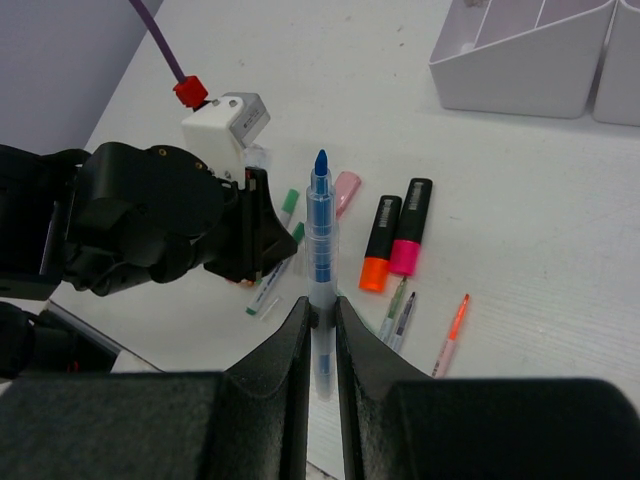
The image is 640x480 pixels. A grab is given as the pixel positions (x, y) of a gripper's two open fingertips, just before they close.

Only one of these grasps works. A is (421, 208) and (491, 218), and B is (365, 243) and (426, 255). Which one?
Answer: B

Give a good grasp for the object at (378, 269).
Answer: [[364, 231], [433, 239]]

